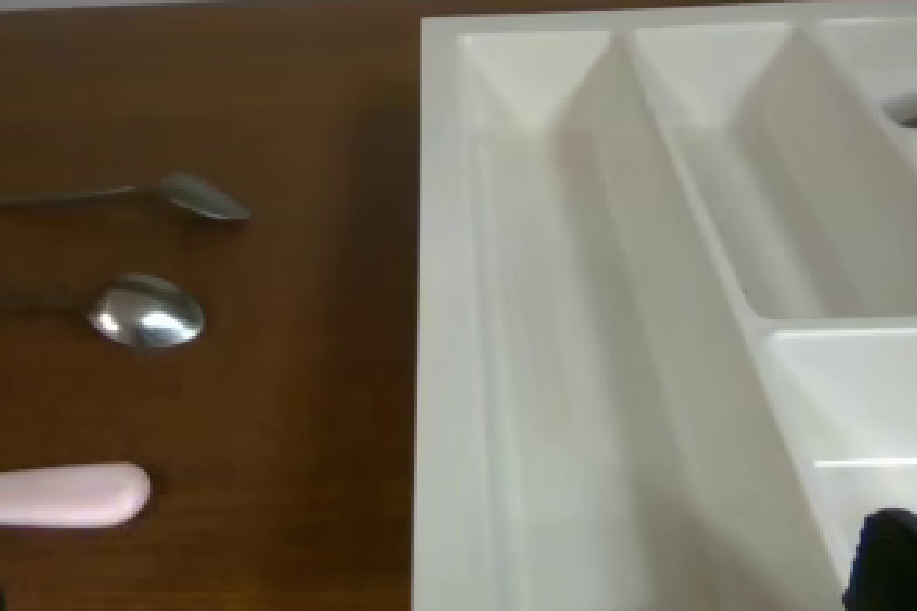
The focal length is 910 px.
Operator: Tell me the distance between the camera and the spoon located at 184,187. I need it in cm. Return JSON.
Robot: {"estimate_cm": 38.7}
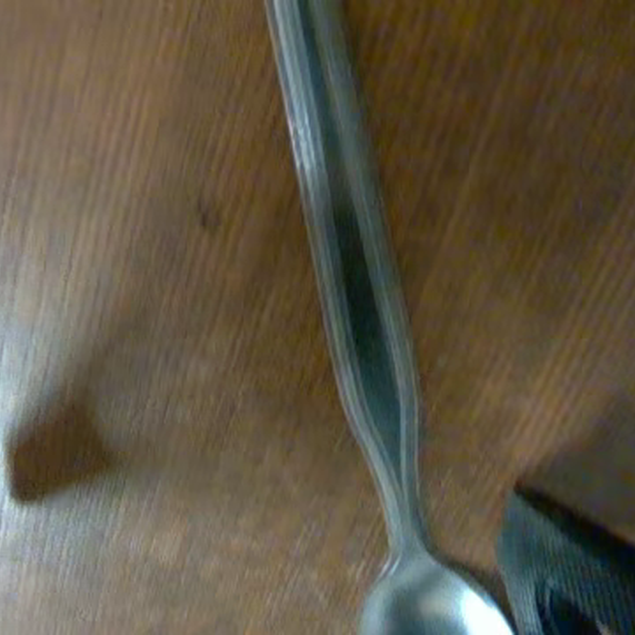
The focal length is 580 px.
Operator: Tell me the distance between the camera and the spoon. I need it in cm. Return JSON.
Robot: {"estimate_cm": 10.4}
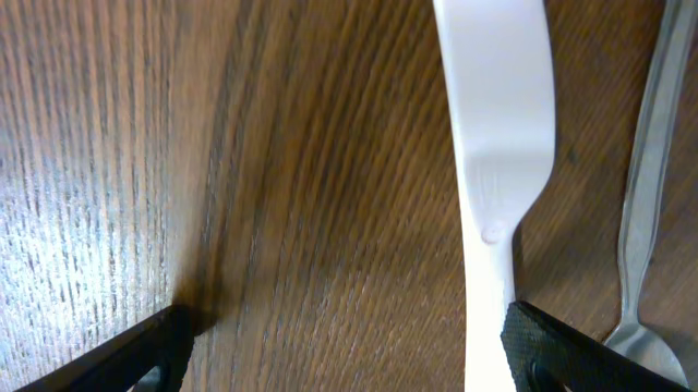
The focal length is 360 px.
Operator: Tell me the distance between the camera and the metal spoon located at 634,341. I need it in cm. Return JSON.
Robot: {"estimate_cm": 11.5}
